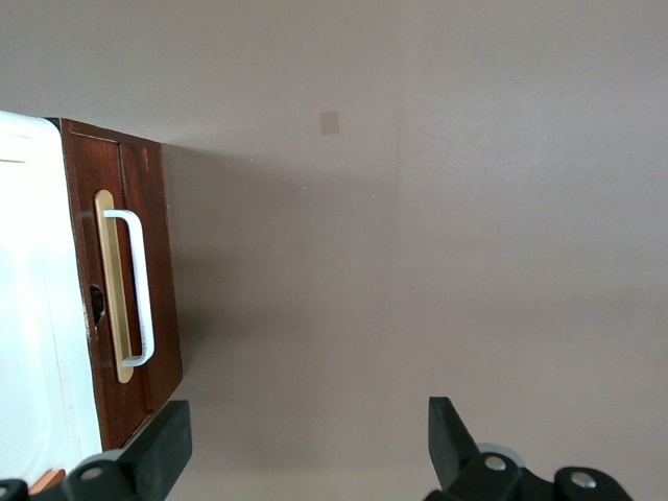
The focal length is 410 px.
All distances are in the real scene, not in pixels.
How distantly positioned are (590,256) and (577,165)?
0.13 m

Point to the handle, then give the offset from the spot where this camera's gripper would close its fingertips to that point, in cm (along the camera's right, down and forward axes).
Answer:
(142, 287), offset (-19.3, -1.9, 26.2)

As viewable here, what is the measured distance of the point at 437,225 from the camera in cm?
56.1

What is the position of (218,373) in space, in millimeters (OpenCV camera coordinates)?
(-177, 174, 602)

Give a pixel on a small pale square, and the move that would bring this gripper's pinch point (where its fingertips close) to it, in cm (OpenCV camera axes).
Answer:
(329,122), offset (0.2, -22.9, 37.2)

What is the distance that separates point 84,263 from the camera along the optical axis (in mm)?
377

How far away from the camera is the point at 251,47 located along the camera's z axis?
20.40 inches

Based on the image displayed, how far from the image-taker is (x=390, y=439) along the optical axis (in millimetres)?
622

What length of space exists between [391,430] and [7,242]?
53.7 cm

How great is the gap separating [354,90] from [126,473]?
1.668ft

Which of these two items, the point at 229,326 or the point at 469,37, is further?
the point at 229,326

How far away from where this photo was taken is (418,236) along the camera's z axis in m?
0.56

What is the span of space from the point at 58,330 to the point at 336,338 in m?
0.35

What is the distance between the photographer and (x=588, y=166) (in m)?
0.55

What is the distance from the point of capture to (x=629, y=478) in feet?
2.08

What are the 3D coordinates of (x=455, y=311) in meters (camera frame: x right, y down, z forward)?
(0.171, 0.080, 0.583)

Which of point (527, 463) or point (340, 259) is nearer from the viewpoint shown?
point (340, 259)

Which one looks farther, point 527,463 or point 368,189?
point 527,463

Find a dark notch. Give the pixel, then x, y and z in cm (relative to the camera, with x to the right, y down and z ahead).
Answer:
[97,306], at (-23.7, 5.0, 39.9)

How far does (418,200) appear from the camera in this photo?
0.55 meters
